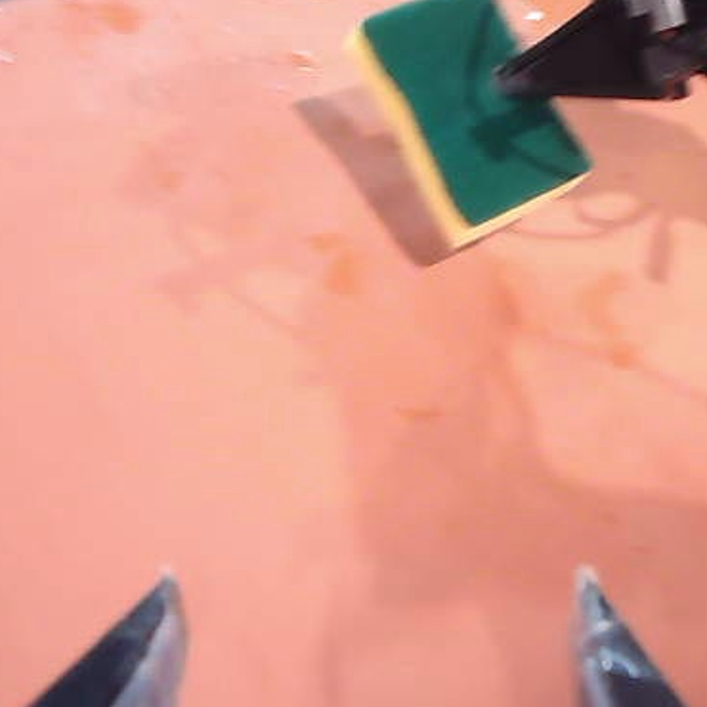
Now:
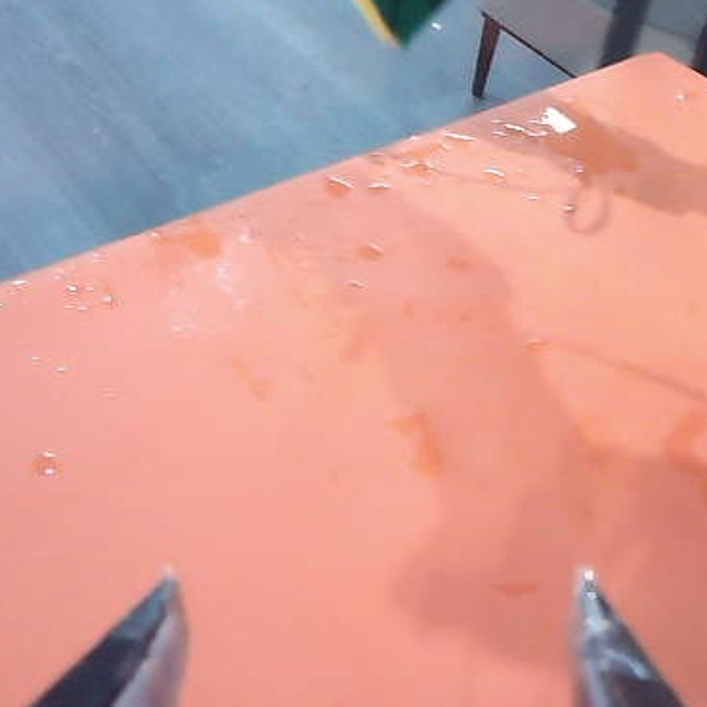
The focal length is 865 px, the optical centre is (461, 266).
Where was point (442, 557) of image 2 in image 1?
[341, 374]
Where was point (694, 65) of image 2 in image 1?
out of view
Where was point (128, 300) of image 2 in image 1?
[29, 64]
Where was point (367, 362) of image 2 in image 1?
[287, 173]
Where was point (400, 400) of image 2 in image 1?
[317, 216]
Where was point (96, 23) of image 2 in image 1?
out of view
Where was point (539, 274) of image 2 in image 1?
hidden
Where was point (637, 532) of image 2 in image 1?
[537, 377]
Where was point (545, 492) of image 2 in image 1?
[453, 327]
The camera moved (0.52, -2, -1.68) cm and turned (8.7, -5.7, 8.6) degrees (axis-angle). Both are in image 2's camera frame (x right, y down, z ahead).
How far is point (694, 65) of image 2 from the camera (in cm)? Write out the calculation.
In image 1: out of view, so can't triangulate
Depth by eye: about 81.6 cm
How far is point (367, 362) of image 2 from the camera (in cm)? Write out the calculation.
In image 1: (287, 173)
Lens distortion: small
With the camera's turn undone = (287, 173) rotated by (-8.7, 5.7, -8.6) degrees = (373, 325)
Shift in y = 325 - 362 = -37 px
Pixels from centre = 325 - 266 = 59 px
Depth = (focal length * move down - pixels from centre * move ahead) / shift = (865 * (-2) - 59 * (-1.68)) / (-37) = (-1730 - (-99.12)) / (-37) = -1630.88 / (-37) = 44.1 cm
